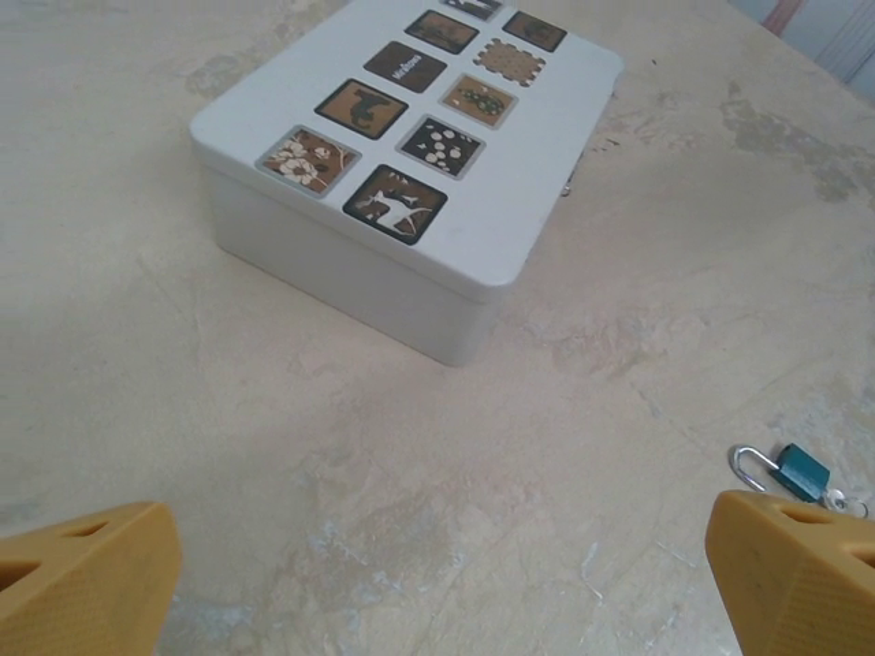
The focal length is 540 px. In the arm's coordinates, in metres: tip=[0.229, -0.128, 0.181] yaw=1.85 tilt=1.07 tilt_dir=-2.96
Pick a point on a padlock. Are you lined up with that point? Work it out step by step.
Padlock: pixel (800, 468)
Going straight down, the gripper lands at: (374, 627)
Error right in the image ≈ 0.241 m
Error up in the image ≈ 0.087 m
Image right, in the arm's axes = (cos(yaw), sin(yaw)) = (cos(1.85), sin(1.85)) = (-0.276, 0.961)
Image up, in the arm's axes = (-sin(yaw), cos(yaw)) = (-0.961, -0.276)
Move = error right × image right + error up × image up = 0.241 × (-0.276, 0.961) + 0.087 × (-0.961, -0.276) = (-0.150, 0.208) m
Target = tip + move = (0.229, -0.128) + (-0.150, 0.208) = (0.079, 0.080) m
Distance to move = √((-0.150)² + 0.208²) = 0.256 m
Lined up (within 0.02 m)? 0.256 ≥ 0.02, so no
